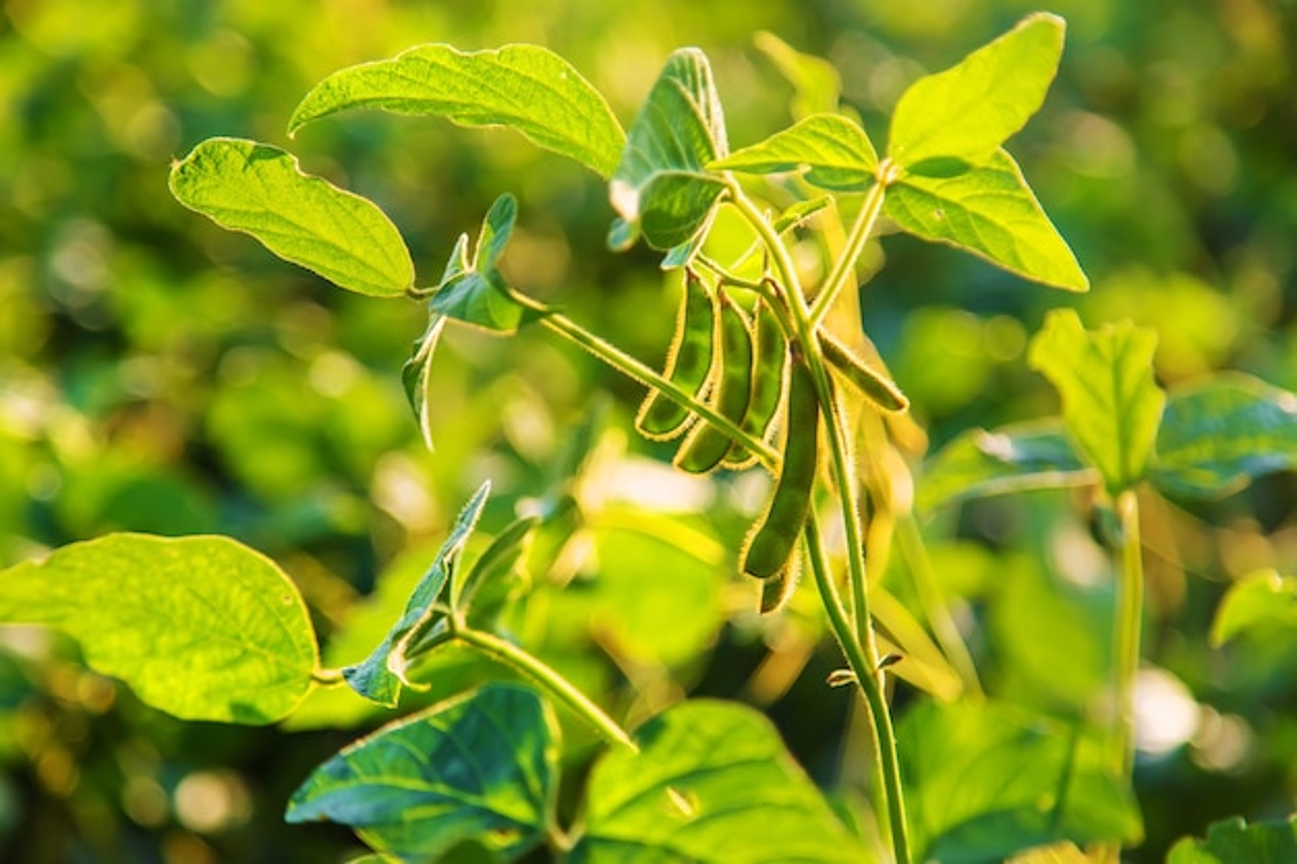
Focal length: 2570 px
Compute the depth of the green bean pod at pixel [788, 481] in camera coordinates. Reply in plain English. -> In camera coordinates, the green bean pod at pixel [788, 481] has a depth of 55.4 cm.
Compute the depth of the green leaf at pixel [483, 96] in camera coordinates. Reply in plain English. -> The z-distance from the camera to the green leaf at pixel [483, 96] is 55.4 cm.
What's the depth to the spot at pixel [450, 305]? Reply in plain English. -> The distance between the camera and the spot at pixel [450, 305] comes out to 53.8 cm.
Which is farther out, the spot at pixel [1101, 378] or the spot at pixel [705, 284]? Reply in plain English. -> Out of the spot at pixel [1101, 378] and the spot at pixel [705, 284], the one further from the camera is the spot at pixel [1101, 378].
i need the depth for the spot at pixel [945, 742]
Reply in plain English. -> Measured from the camera, the spot at pixel [945, 742] is 73.4 cm away.
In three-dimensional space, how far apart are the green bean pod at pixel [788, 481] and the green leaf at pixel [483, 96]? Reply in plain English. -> The actual distance between the green bean pod at pixel [788, 481] and the green leaf at pixel [483, 96] is close to 10.6 cm.
